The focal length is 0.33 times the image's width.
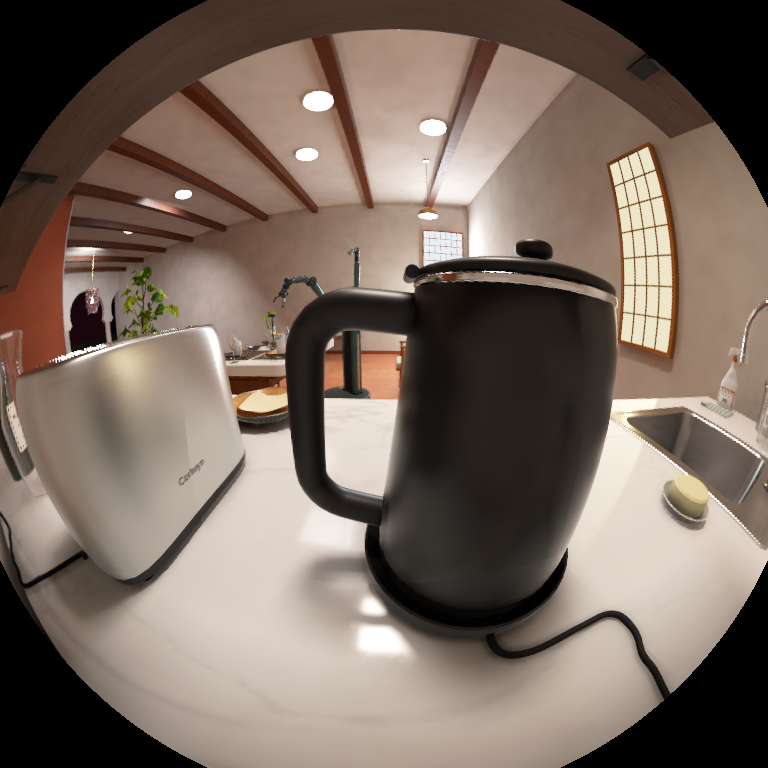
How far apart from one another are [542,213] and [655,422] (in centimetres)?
284.8

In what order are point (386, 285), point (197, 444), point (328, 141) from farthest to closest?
point (386, 285), point (328, 141), point (197, 444)

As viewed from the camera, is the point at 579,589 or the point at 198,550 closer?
the point at 579,589

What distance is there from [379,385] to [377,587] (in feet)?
11.564

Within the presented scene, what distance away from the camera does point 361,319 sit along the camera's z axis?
0.411ft

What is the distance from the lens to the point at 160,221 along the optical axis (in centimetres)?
341.9

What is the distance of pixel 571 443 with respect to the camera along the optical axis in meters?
0.081

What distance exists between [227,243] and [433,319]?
25.066 ft

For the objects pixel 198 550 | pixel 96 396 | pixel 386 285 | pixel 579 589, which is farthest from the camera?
pixel 386 285

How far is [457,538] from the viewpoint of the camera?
0.336 feet

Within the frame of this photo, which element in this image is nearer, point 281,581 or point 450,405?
point 450,405

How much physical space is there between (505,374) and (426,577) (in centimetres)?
12.1

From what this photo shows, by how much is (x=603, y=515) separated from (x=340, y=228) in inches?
250.42

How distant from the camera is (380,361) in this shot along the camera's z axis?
17.148ft

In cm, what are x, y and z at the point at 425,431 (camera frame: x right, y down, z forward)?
(1.9, 2.1, 11.2)

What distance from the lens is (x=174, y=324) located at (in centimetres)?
592.8

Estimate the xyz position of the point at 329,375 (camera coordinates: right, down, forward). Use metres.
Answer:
(-0.907, -0.142, 4.175)

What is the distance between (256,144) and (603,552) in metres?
4.327

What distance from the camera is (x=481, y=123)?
5.947ft

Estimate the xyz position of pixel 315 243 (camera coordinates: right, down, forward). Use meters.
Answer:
(-1.623, -3.329, 5.258)

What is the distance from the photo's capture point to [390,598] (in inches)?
5.03

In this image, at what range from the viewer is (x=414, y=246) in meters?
5.215

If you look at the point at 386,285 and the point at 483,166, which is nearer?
the point at 483,166
